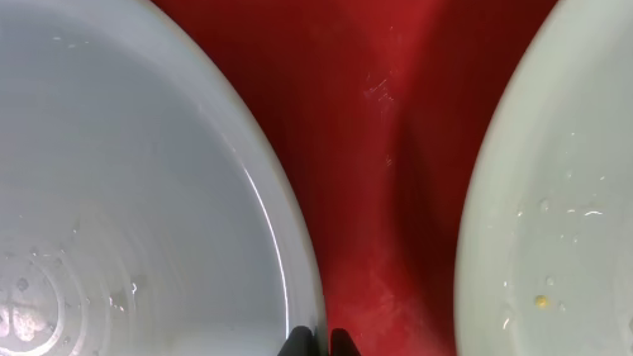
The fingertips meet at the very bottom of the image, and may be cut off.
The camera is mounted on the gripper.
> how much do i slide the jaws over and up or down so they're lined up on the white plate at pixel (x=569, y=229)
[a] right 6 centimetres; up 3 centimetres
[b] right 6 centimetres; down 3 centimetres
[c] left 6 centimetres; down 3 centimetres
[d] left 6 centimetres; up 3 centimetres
[a] right 6 centimetres; up 3 centimetres
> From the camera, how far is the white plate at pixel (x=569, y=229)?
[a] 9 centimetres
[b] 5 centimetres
[a] 9 centimetres
